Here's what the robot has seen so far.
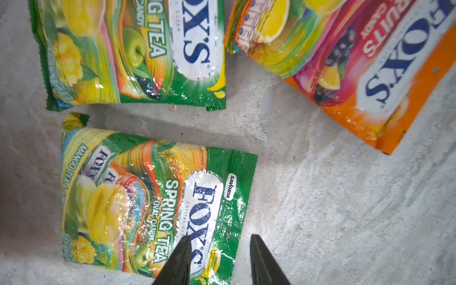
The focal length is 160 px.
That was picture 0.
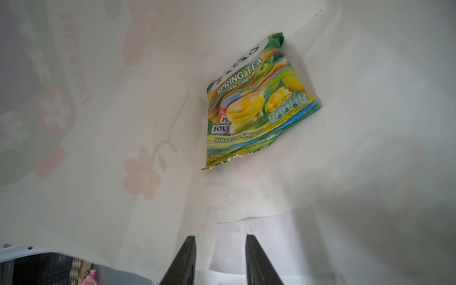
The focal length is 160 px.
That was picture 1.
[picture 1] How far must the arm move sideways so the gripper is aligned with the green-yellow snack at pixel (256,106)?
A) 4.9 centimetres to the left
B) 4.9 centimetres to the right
B
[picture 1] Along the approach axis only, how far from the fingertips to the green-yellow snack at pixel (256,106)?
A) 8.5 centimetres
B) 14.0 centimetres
B
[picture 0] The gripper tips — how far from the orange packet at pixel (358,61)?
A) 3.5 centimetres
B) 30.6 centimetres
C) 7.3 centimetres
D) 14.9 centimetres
D
